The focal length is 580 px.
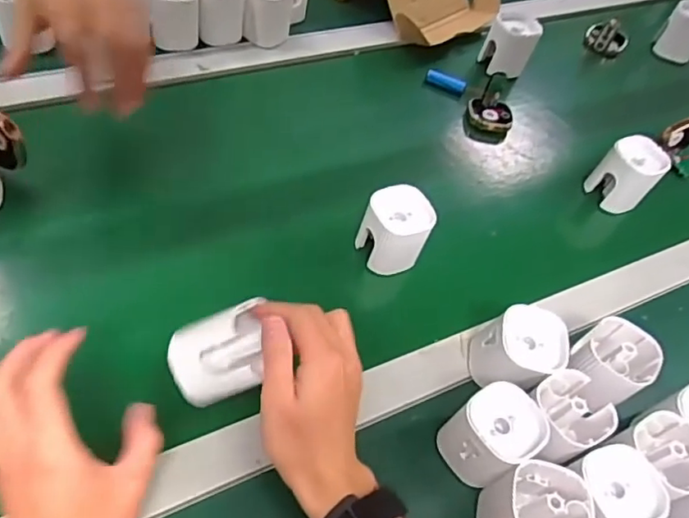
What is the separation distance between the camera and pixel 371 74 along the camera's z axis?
0.77 m

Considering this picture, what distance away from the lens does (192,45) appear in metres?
0.70

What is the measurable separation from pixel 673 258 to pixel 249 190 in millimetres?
474

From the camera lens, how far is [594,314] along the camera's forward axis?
1.892ft

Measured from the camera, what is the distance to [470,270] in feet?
1.93

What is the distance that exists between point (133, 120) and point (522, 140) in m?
0.47

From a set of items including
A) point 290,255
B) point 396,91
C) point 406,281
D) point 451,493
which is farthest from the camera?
point 396,91

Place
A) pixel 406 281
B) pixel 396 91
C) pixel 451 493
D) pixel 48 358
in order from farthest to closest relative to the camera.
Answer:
1. pixel 396 91
2. pixel 406 281
3. pixel 451 493
4. pixel 48 358

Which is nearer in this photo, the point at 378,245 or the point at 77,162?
the point at 378,245

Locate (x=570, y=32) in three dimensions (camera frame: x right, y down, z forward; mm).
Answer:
(351, -353, 950)

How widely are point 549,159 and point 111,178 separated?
1.711 ft

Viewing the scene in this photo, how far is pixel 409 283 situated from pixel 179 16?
16.01 inches

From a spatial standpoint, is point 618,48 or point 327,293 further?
point 618,48

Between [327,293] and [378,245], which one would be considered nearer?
[378,245]

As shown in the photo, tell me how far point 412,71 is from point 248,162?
262 millimetres

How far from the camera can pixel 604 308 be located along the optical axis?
1.908 ft

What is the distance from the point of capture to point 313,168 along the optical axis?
69.9cm

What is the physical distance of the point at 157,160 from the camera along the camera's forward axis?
678 millimetres

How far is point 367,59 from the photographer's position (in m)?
0.78

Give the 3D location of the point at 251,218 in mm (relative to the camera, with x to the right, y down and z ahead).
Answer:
(-113, -48, 691)

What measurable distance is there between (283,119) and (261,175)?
0.07 m

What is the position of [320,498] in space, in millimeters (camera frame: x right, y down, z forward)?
(-15, 150, 355)

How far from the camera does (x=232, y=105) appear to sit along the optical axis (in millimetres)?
704
